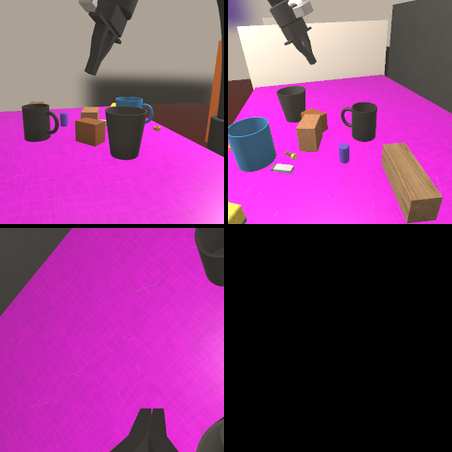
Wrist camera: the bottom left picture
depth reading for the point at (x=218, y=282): 10.3 in
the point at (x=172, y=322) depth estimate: 12.2 in
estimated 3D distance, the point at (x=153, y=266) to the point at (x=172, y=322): 4.3 in
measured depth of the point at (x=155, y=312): 13.0 in
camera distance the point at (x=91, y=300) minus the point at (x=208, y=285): 5.1 in
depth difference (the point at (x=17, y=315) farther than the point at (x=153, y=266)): 7.1 in
